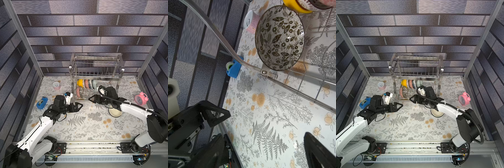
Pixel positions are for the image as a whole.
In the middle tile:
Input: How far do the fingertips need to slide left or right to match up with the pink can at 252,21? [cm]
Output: 4.8 centimeters to the left
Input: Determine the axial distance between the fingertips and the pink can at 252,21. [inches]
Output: 15.4 inches
